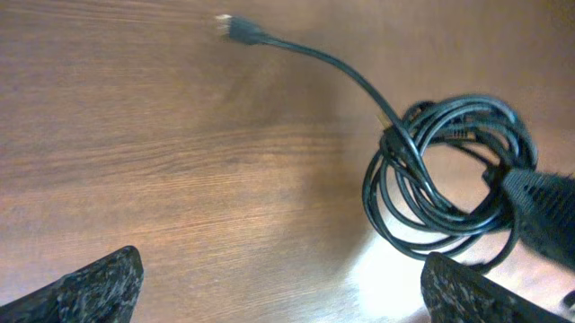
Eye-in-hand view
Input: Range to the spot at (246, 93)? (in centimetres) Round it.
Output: 36 cm
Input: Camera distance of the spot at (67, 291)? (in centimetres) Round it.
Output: 6 cm
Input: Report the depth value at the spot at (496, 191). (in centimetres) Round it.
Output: 23 cm
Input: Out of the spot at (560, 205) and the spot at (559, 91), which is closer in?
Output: The spot at (560, 205)
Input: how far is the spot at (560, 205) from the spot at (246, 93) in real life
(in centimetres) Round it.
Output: 31 cm
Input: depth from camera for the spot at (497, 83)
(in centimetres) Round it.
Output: 49 cm
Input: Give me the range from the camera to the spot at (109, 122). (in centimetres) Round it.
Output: 31 cm
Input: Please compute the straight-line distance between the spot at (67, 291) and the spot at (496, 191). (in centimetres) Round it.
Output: 27 cm
